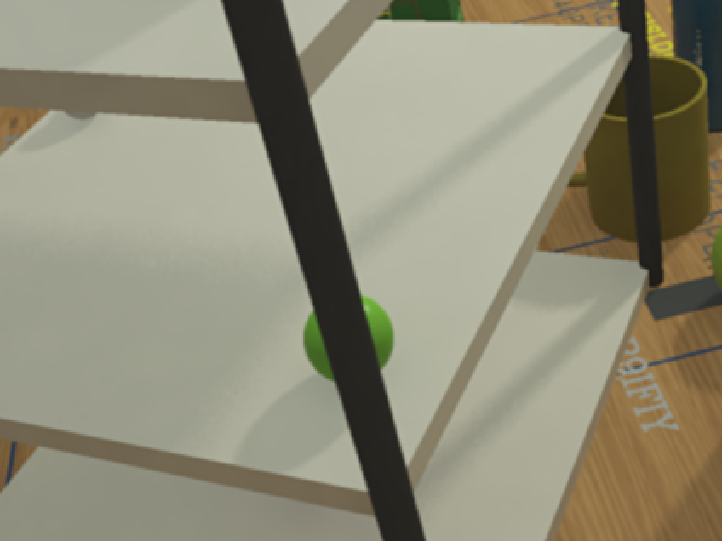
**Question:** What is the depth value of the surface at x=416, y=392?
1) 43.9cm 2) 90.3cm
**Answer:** 1

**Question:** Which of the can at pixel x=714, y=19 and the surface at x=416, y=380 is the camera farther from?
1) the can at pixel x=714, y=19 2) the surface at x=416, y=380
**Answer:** 1

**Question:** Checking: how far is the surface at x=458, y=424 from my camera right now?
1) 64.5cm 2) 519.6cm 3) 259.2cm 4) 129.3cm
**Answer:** 1

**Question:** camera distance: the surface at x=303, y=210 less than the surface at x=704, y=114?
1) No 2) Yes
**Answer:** 2

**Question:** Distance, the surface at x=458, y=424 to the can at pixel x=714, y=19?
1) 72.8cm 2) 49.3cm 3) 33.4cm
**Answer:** 3

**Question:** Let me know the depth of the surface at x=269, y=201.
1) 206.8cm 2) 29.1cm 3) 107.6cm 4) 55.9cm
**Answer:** 4

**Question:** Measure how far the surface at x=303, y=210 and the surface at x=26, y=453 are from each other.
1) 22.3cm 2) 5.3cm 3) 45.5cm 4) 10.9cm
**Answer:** 3

